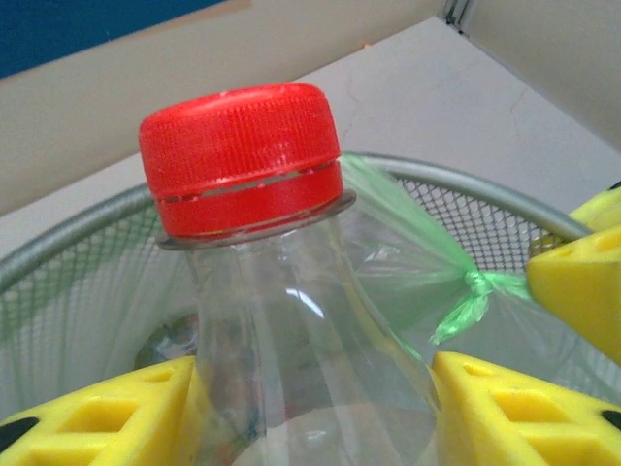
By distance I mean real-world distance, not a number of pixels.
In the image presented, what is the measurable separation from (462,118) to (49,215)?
534 mm

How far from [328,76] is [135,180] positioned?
305 mm

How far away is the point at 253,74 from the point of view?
515 millimetres

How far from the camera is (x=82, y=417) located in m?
0.07

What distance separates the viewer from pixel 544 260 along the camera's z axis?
0.12m

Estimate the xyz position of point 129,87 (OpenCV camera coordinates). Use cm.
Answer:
(-20.2, -16.1, 42.1)

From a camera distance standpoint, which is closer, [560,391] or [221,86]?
[560,391]

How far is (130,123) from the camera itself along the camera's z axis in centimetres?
45.6

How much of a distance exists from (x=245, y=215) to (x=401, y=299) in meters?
0.09

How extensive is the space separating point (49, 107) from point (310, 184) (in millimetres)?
427

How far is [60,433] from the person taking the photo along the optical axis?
0.197 ft

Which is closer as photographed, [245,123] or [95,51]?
[245,123]

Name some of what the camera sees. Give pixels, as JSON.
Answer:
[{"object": "clear plastic bottle", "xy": [291, 320]}]

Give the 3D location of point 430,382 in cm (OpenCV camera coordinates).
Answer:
(2.7, 3.4, 8.7)

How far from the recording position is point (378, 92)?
1.784 ft

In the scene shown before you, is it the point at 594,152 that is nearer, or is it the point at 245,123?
the point at 245,123

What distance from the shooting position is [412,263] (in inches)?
5.30

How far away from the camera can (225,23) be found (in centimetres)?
43.4
